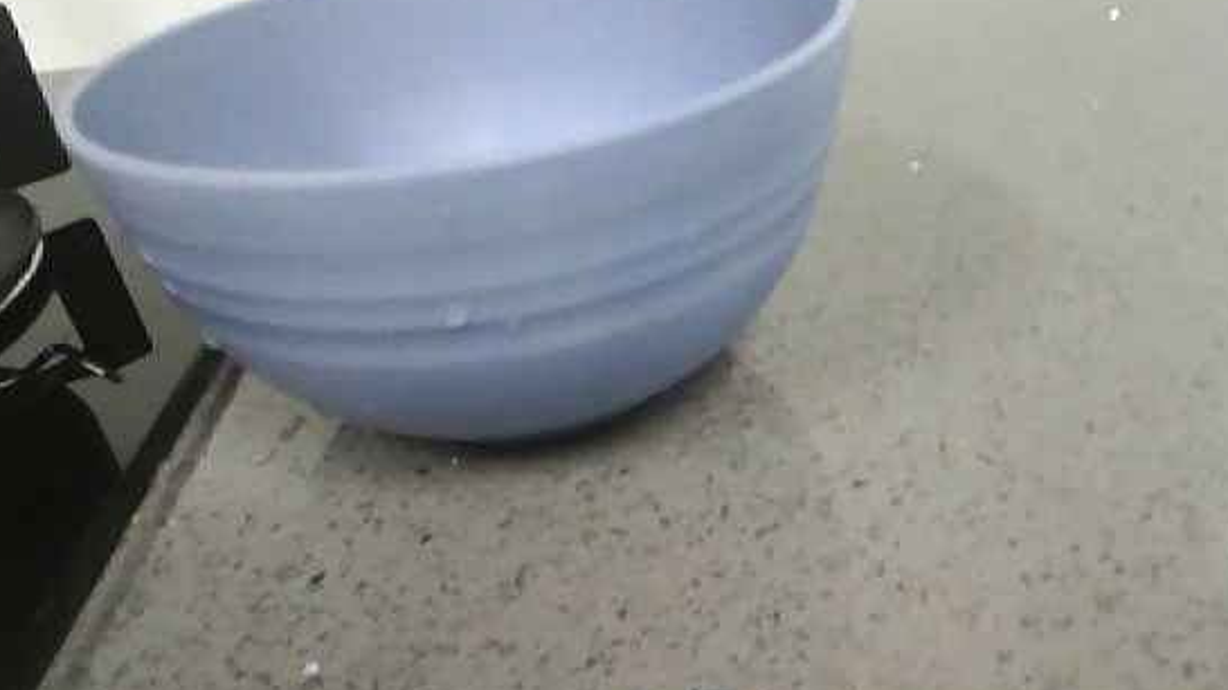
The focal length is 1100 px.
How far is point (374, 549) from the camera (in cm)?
20.7
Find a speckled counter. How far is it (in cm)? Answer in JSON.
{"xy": [977, 551], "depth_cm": 19.1}
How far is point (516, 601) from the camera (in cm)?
19.2
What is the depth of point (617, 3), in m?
0.268
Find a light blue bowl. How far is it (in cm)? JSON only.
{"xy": [471, 180], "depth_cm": 15.6}
